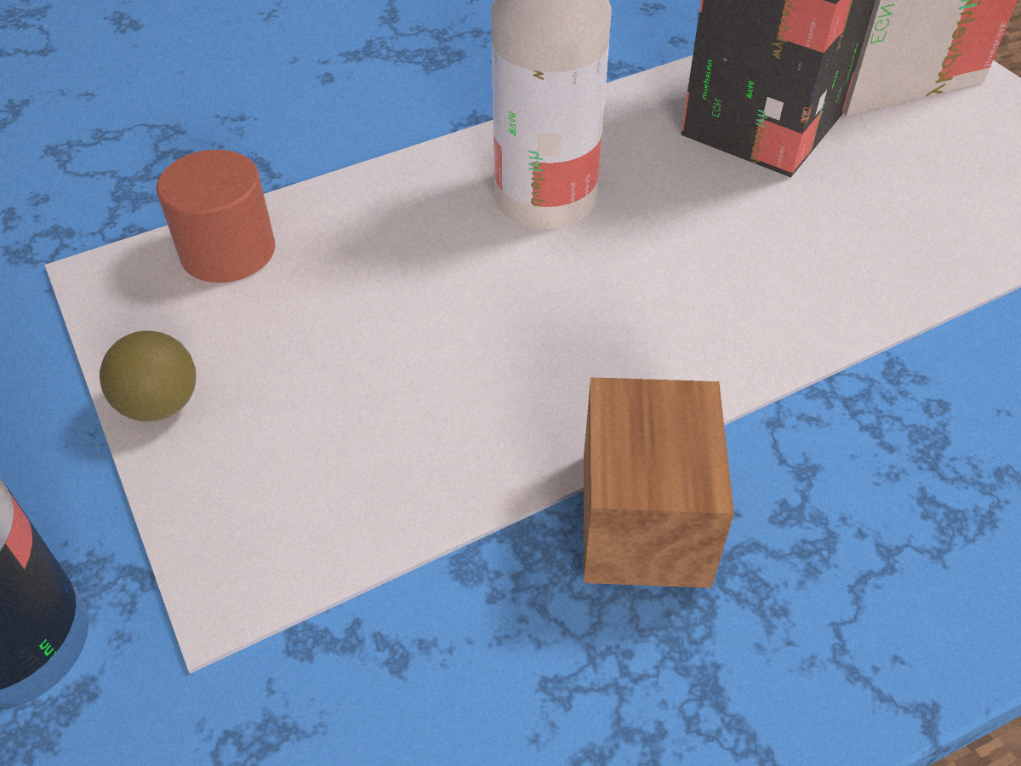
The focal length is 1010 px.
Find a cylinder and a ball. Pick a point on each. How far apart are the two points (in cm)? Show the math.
Cylinder: pixel (217, 215), depth ≈ 47.5 cm
Ball: pixel (147, 375), depth ≈ 42.2 cm
Offset across the image ≈ 7.7 cm
Depth offset = 47.5 - 42.2 = 5.3 cm
Distance = √(offset across the image² + depth offset²) = √(7.7² + 5.3²) = 9.3 cm
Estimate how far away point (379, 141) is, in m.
0.587
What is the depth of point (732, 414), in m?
0.452
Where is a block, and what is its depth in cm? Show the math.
Position in the image: (655, 483)
Edges: (655, 585), (662, 380)
Size in pixels = √((662 - 655)² + (585 - 380)²) = 205 px
Actual size ≈ 8.0 cm
Depth = focal length · actual size / size in pixels = 1010 · 8.0 / 205 = 39.4 cm
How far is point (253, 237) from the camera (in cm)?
49.7
